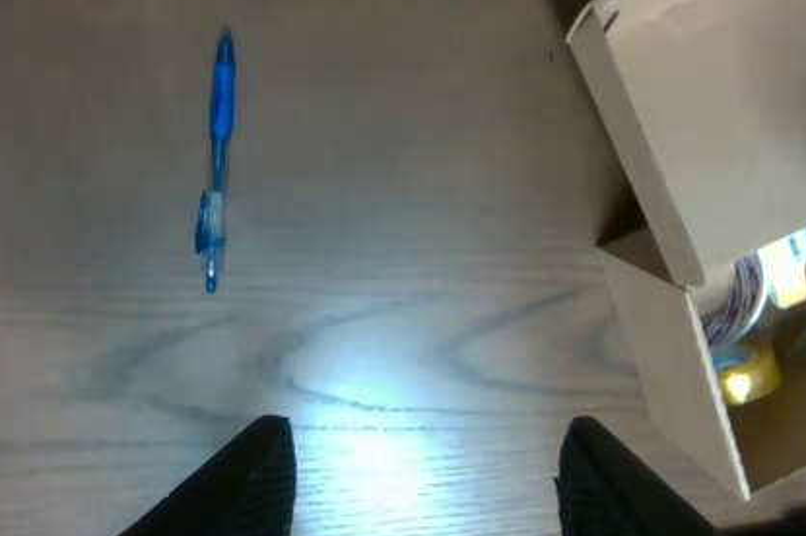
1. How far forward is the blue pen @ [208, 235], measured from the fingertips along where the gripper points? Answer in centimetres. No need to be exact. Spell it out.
Twenty-five centimetres.
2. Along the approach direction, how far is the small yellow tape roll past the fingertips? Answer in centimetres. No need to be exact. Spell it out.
Twenty-four centimetres.
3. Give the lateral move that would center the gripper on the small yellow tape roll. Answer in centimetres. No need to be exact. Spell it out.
Twenty centimetres right.
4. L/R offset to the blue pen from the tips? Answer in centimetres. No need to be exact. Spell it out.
Twelve centimetres left.
